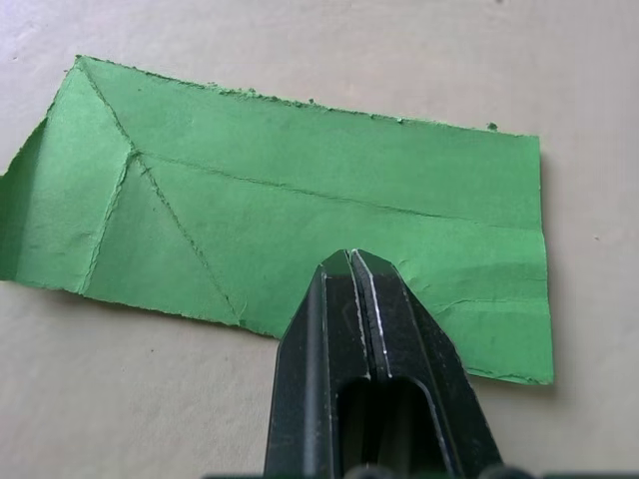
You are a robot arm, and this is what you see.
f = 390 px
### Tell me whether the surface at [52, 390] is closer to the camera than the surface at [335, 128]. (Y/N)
Y

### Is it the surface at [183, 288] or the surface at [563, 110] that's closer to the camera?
The surface at [183, 288]

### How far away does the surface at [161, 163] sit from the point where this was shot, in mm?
Approximately 110 mm

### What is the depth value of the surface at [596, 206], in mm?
Approximately 112 mm

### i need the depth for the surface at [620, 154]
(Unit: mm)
Approximately 120 mm

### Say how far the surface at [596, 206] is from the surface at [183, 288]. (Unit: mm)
Approximately 117 mm

